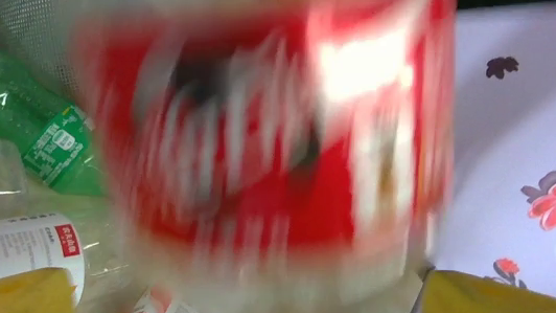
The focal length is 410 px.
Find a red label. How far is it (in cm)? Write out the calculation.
Location: (65, 230)
Endpoints: (63, 225), (73, 256)
Span in the image = sqrt((73 - 63)^2 + (256 - 225)^2) = 33 px
Physical span: about 2.0 cm
Depth = focal length * physical span / span in the image = 410 * 2.0 / 33 = 24.8 cm
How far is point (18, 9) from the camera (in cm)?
30.7
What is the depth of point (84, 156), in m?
0.300
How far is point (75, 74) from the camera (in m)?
0.314
